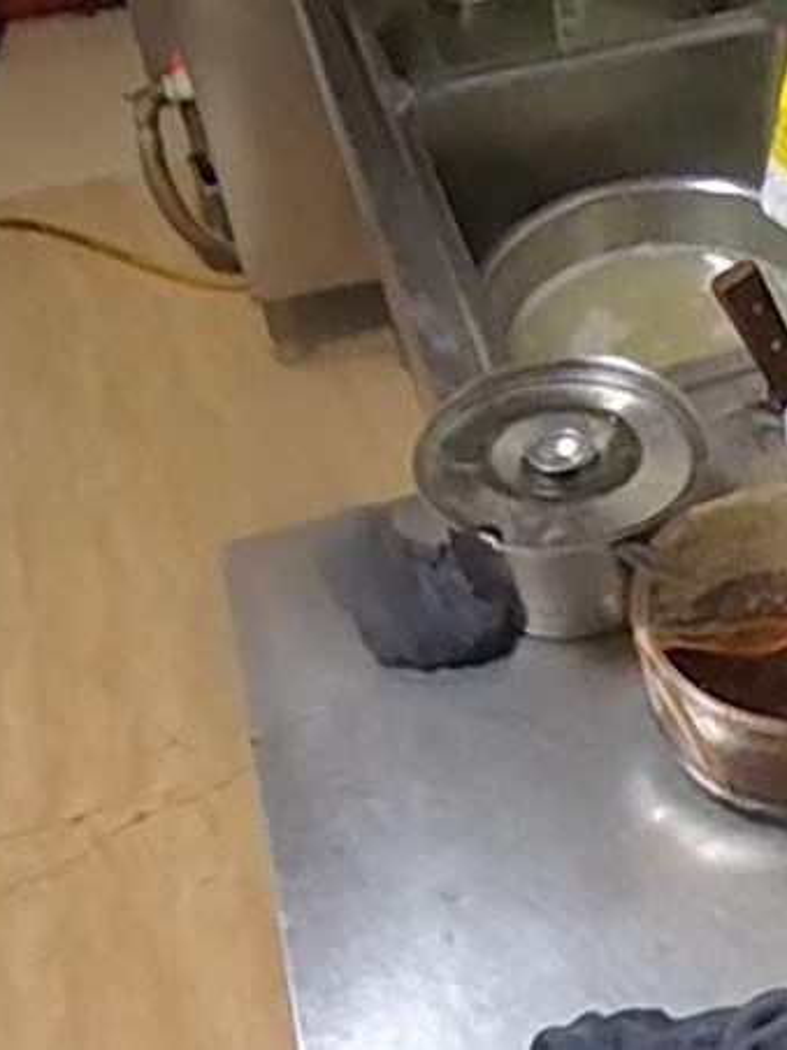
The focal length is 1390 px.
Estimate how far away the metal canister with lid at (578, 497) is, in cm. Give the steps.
Edges: (412, 472), (704, 472)
Real size ≈ 18.5 cm
Size in the image = 704 − 412 = 292 px
Depth = focal length × real size ÷ size in the image = 1390 × 18.5 ÷ 292 = 88.1 cm
